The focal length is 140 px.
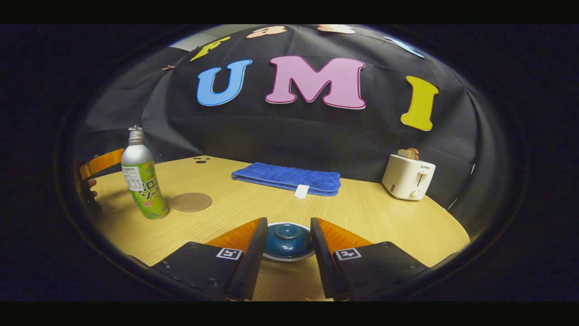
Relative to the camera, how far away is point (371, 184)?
18.63 inches

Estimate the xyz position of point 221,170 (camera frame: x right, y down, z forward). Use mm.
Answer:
(-260, -17, 474)

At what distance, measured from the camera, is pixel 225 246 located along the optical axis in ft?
0.254

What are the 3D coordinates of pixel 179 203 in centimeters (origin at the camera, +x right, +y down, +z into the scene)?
(-24.0, 7.3, 21.1)

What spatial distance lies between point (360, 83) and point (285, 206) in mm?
509

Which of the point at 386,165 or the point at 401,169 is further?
the point at 386,165

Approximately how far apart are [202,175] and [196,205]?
8.22 inches

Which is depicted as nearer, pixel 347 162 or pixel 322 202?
pixel 322 202

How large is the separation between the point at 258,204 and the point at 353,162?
0.390m

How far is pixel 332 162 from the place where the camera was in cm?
50.9

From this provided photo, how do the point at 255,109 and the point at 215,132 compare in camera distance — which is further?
the point at 215,132

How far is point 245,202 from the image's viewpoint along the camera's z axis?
0.279 metres

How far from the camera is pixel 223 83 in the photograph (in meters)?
0.438

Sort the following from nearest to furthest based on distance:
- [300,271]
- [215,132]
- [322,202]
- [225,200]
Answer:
[300,271] < [225,200] < [322,202] < [215,132]

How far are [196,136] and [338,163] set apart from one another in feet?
2.629

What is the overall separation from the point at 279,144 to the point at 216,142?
366mm

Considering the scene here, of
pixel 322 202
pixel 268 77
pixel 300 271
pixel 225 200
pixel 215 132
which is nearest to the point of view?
pixel 300 271

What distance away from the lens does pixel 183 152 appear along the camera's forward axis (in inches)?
24.94

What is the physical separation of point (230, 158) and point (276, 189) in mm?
422

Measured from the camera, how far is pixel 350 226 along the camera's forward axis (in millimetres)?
221

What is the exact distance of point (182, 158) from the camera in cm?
62.5

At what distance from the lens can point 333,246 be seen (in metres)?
0.083

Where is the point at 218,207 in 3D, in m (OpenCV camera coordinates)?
(-0.144, 0.077, 0.239)
